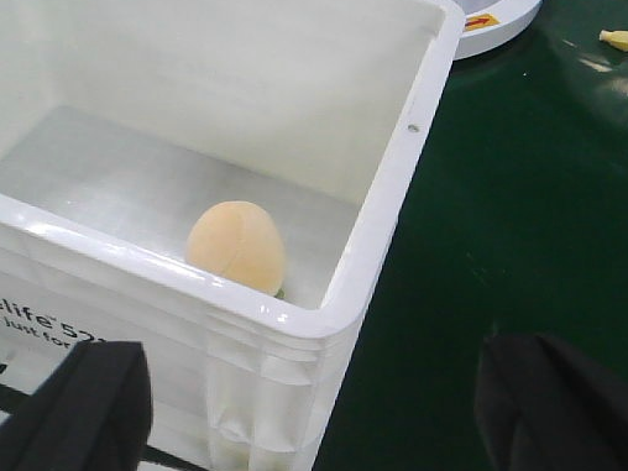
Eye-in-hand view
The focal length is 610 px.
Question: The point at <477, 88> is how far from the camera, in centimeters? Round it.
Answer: about 69 centimeters

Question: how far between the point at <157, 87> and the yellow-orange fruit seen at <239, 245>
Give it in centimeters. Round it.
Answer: about 23 centimeters

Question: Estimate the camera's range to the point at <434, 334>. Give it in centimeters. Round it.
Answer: about 48 centimeters

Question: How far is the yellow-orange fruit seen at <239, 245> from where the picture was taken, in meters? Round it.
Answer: about 0.41 meters

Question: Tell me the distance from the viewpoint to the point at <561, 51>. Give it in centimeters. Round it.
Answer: about 76 centimeters

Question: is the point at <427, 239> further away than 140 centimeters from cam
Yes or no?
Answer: no

